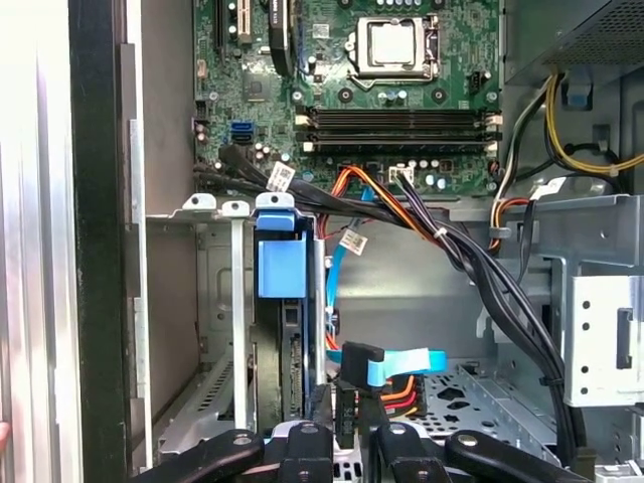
(1) Say the depth of the disk at [280, 267]. Answer in millimeters. No need to be exact.
Solution: About 183mm.
(2) So how far is the disk at [280, 267] from the point at [376, 168]? Answer in millimeters. No need to be exact.
Solution: Approximately 142mm.
(3) between the point at [376, 168] and the point at [343, 441] which is further from camera
Solution: The point at [376, 168] is the more distant one.
(4) As seen in the photo, which lies farther from the camera: the point at [102, 351] or the point at [218, 213]?
Solution: The point at [218, 213], by depth.
(5) How far away from the viewer does the point at [400, 148] sit? Answer in millimeters. No need to be exact.
Solution: 302mm, roughly.
(6) Estimate depth: the point at [531, 439]. Answer in millimeters. No need to be exact.
Solution: Somewhere near 219mm.
